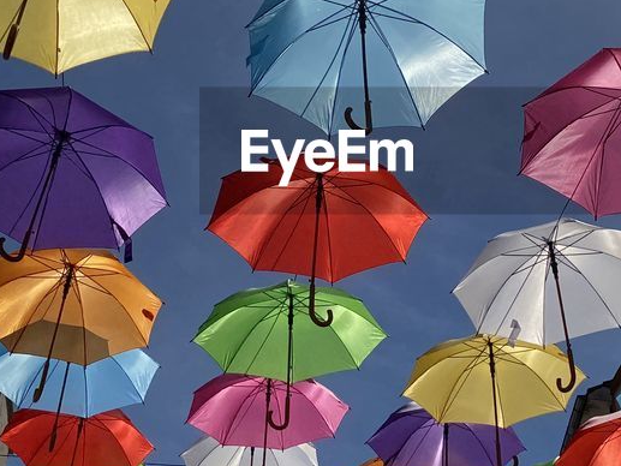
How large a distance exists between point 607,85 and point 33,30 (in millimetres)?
4838

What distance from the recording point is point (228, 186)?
10.1m

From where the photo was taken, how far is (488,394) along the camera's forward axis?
11.7m

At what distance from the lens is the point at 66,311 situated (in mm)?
10925

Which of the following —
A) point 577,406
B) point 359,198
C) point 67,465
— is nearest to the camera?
point 359,198

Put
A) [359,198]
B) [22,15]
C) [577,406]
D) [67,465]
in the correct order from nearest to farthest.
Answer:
[22,15]
[359,198]
[67,465]
[577,406]

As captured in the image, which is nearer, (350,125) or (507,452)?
(350,125)

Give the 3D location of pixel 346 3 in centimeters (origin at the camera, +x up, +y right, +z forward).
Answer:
(201, 31, 888)

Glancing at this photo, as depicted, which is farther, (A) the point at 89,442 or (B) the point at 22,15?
(A) the point at 89,442

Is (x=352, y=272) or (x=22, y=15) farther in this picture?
(x=352, y=272)

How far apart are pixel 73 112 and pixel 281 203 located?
2.09 m

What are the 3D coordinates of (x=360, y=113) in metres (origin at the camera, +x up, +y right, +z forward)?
(1.12, 0.48, 9.61)

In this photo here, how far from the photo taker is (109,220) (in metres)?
9.82

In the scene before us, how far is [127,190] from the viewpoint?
987 centimetres

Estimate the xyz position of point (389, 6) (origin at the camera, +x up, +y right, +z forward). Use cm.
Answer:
(199, 69, 890)

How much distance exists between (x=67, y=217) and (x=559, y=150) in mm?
4550

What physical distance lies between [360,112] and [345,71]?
436 mm

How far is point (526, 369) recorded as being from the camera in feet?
39.0

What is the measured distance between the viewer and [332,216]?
398 inches

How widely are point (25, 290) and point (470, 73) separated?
198 inches

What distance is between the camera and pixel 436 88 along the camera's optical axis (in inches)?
371

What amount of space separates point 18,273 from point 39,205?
4.76 ft

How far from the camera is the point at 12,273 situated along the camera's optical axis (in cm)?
1089
